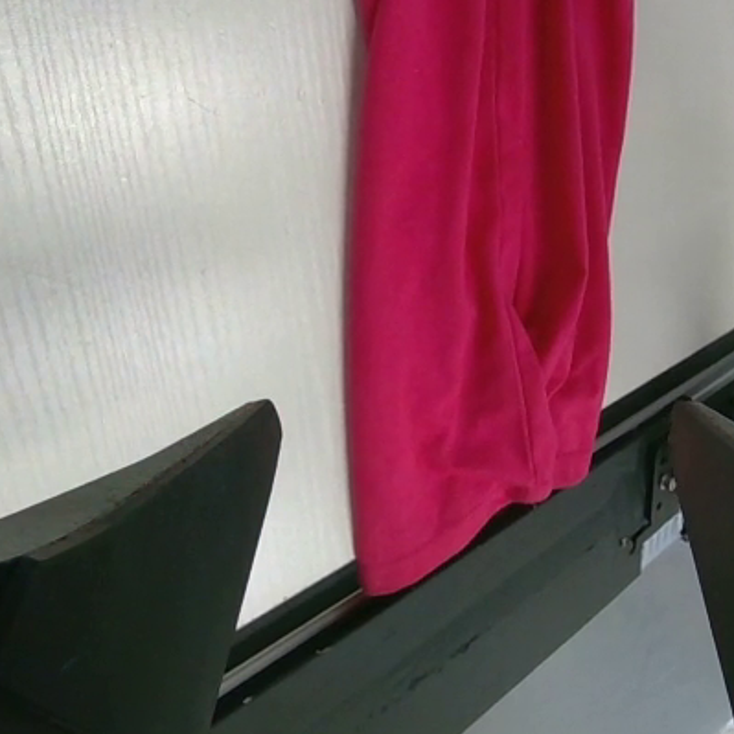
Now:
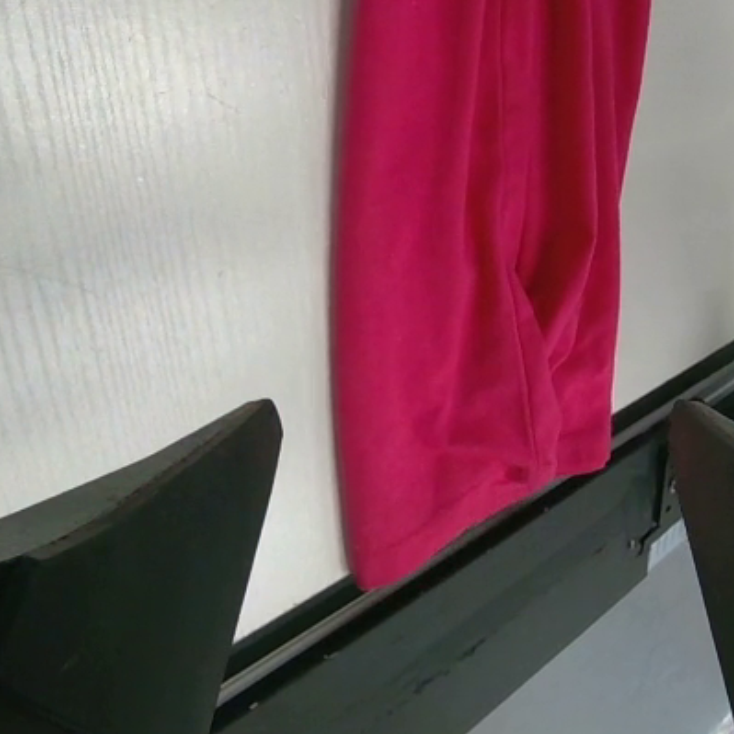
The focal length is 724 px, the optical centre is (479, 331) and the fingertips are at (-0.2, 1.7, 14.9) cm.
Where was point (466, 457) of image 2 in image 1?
[470, 478]
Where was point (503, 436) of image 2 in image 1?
[504, 459]
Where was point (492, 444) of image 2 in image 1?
[494, 466]
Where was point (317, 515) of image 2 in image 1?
[315, 515]
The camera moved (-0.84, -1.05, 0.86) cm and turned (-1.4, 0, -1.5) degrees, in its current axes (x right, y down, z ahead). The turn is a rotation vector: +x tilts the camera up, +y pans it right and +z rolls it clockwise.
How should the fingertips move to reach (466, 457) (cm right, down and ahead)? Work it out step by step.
Same point in image 1: (470, 478)
Lens distortion: small
Without the rotation = (470, 478) rotated by (1.4, 0, 1.5) degrees = (466, 459)
Parallax in y = 459 - 457 = 2 px, too small to triangulate
Depth by eye ≈ 34.6 cm
Right of the camera = (x - centre x) · depth / focal length = (466 - 479) · 34.6 / 724 = -0.6 cm
Down from the camera = (y - centre y) · depth / focal length = (457 - 331) · 34.6 / 724 = 6.0 cm
Offset = (right, down, depth) - fingertips = (-0.6, 6.0, 34.6) - (-0.2, 1.7, 14.9) = (-0.4, 4.3, 19.7) cm
Between the fingers? no
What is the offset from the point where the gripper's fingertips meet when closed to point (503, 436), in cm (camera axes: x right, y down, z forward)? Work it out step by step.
Same point in image 1: (504, 459)
Lens distortion: small
Without the rotation = (504, 459) rotated by (1.4, 0, 1.5) degrees = (501, 441)
Parallax in y = 441 - 436 = 5 px, too small to triangulate
Depth by eye ≈ 35.4 cm
Right of the camera = (x - centre x) · depth / focal length = (503 - 479) · 35.4 / 724 = 1.2 cm
Down from the camera = (y - centre y) · depth / focal length = (436 - 331) · 35.4 / 724 = 5.1 cm
Offset = (right, down, depth) - fingertips = (1.2, 5.1, 35.4) - (-0.2, 1.7, 14.9) = (1.4, 3.4, 20.5) cm
Between the fingers? no
